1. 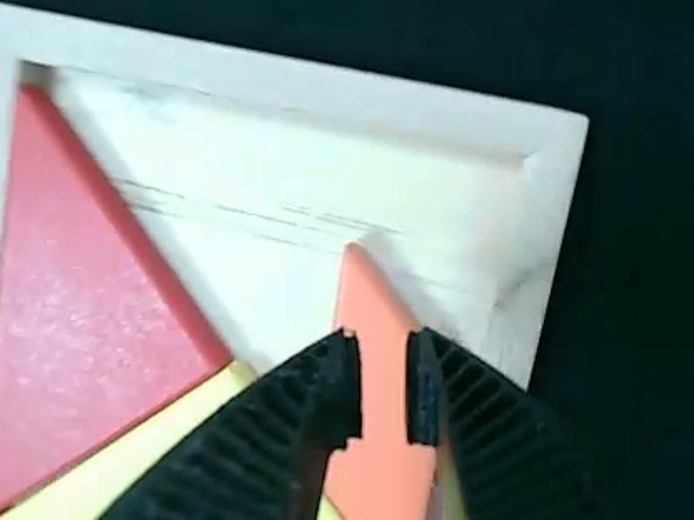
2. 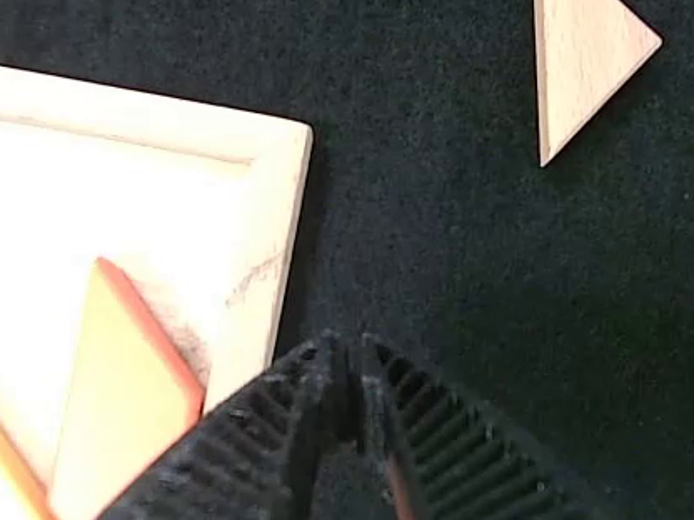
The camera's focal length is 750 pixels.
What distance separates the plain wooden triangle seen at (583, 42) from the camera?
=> 150 mm
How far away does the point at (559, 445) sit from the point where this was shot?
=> 153 mm
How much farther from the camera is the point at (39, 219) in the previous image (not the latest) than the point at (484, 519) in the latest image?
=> 77 mm
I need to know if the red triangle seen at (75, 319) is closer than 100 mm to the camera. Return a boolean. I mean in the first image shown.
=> False
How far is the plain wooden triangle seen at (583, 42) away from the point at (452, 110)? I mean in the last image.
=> 30 mm
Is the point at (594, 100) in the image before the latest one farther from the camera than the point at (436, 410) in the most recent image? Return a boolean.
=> True
